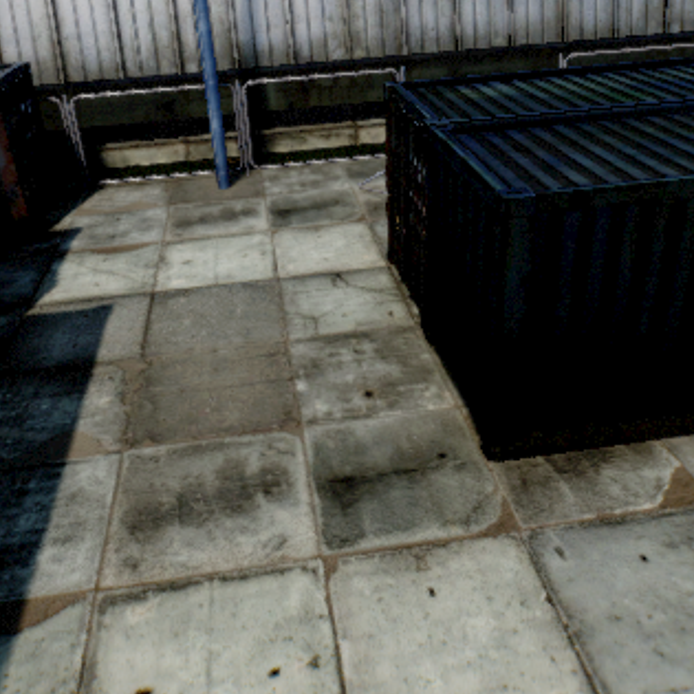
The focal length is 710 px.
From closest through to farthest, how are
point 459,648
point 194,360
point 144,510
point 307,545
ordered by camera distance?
point 459,648 < point 307,545 < point 144,510 < point 194,360

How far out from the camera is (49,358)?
9901mm

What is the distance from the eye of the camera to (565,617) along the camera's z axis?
6.21 meters

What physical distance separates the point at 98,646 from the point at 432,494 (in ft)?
11.1

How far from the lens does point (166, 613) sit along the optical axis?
637cm

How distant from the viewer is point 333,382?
9141 mm

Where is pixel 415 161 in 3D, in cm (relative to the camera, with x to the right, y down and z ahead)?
(92, -257, 946)

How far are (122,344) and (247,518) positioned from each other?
4.04 metres

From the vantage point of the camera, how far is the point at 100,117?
1734cm

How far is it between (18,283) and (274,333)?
503cm

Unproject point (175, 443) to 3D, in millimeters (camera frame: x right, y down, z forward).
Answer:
(-1998, 1076, 8246)

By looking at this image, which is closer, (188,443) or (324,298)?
(188,443)

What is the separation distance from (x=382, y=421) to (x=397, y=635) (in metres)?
2.76

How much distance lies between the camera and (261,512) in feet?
24.0

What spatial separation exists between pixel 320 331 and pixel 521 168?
13.3ft

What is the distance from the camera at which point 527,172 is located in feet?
23.1

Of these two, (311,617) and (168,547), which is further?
(168,547)

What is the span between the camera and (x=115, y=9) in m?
16.4

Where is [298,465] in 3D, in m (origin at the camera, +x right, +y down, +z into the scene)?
(-0.54, 1.25, 7.86)

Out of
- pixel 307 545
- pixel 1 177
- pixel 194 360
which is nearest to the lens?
pixel 307 545

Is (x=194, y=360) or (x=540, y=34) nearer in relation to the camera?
(x=194, y=360)

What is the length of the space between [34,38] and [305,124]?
6981mm

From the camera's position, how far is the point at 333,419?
8.50 meters
